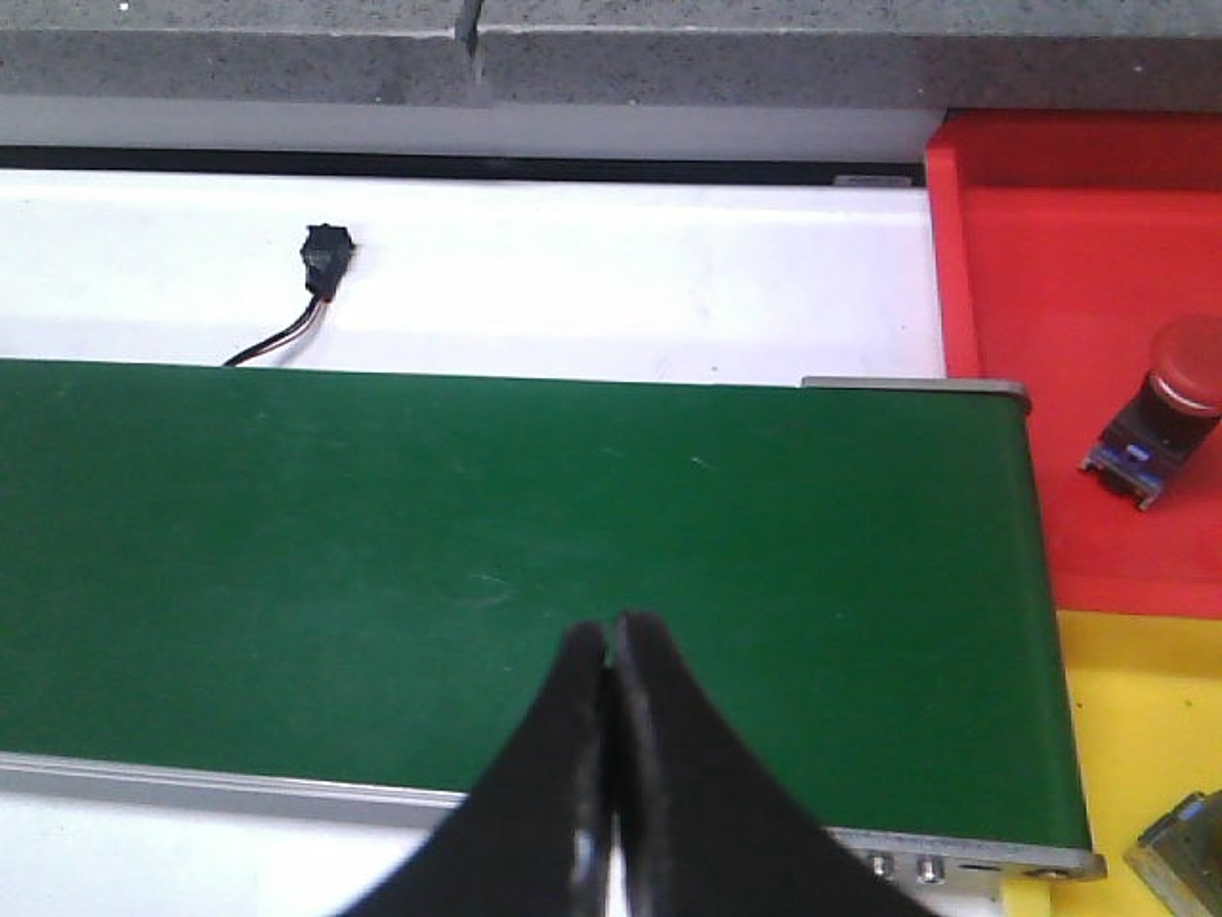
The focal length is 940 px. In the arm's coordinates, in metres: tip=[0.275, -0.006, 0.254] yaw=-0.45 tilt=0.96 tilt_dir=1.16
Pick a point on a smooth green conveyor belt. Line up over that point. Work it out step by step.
Smooth green conveyor belt: at (273, 572)
Spot straight below the gripper: (671, 911)
Error right in the picture ≈ -0.127 m
Error up in the picture ≈ 0.104 m
Picture right, in the arm's axes = (cos(yaw), sin(yaw)) = (cos(-0.45), sin(-0.45)) = (0.900, -0.435)
Picture up, in the arm's axes = (-sin(yaw), cos(yaw)) = (0.435, 0.900)
Move = error right * picture right + error up * picture up = -0.127 * (0.900, -0.435) + 0.104 * (0.435, 0.900) = (-0.069, 0.149) m
Goal = tip + move = (0.275, -0.006) + (-0.069, 0.149) = (0.206, 0.143) m
Distance to move = sqrt((-0.069)^2 + 0.149^2) = 0.164 m
Already lined up (within 0.02 m)? 0.164 >= 0.02, so no
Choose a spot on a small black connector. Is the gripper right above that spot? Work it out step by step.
Small black connector: at (329, 247)
Spot straight below the gripper: (671, 911)
Error right in the picture ≈ -0.155 m
Error up in the picture ≈ 0.305 m
Picture right, in the arm's axes = (cos(yaw), sin(yaw)) = (cos(-0.45), sin(-0.45)) = (0.900, -0.435)
Picture up, in the arm's axes = (-sin(yaw), cos(yaw)) = (0.435, 0.900)
Move = error right * picture right + error up * picture up = -0.155 * (0.900, -0.435) + 0.305 * (0.435, 0.900) = (-0.007, 0.342) m
Goal = tip + move = (0.275, -0.006) + (-0.007, 0.342) = (0.268, 0.336) m
Distance to move = sqrt((-0.007)^2 + 0.342^2) = 0.342 m
Lined up (within 0.02 m)? 0.342 >= 0.02, so no
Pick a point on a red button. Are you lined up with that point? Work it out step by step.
Red button: at (1186, 354)
Spot straight below the gripper: (671, 911)
Error right in the picture ≈ 0.185 m
Error up in the picture ≈ 0.165 m
Picture right, in the arm's axes = (cos(yaw), sin(yaw)) = (cos(-0.45), sin(-0.45)) = (0.900, -0.435)
Picture up, in the arm's axes = (-sin(yaw), cos(yaw)) = (0.435, 0.900)
Move = error right * picture right + error up * picture up = 0.185 * (0.900, -0.435) + 0.165 * (0.435, 0.900) = (0.238, 0.068) m
Goal = tip + move = (0.275, -0.006) + (0.238, 0.068) = (0.513, 0.062) m
Distance to move = sqrt(0.238^2 + 0.068^2) = 0.248 m
Lined up (within 0.02 m)? 0.248 >= 0.02, so no
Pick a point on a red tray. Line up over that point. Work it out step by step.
Red tray: at (1075, 220)
Spot straight below the gripper: (671, 911)
Error right in the picture ≈ 0.209 m
Error up in the picture ≈ 0.302 m
Picture right, in the arm's axes = (cos(yaw), sin(yaw)) = (cos(-0.45), sin(-0.45)) = (0.900, -0.435)
Picture up, in the arm's axes = (-sin(yaw), cos(yaw)) = (0.435, 0.900)
Move = error right * picture right + error up * picture up = 0.209 * (0.900, -0.435) + 0.302 * (0.435, 0.900) = (0.319, 0.181) m
Goal = tip + move = (0.275, -0.006) + (0.319, 0.181) = (0.594, 0.175) m
Distance to move = sqrt(0.319^2 + 0.181^2) = 0.367 m
Already lined up (within 0.02 m)? 0.367 >= 0.02, so no
